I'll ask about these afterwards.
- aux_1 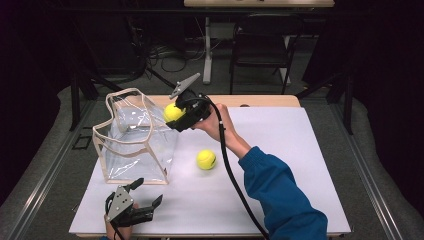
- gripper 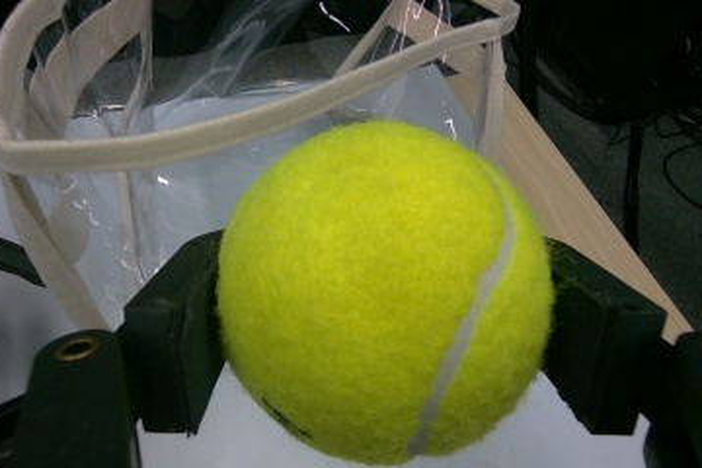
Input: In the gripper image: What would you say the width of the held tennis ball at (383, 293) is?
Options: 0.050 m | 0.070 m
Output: 0.050 m
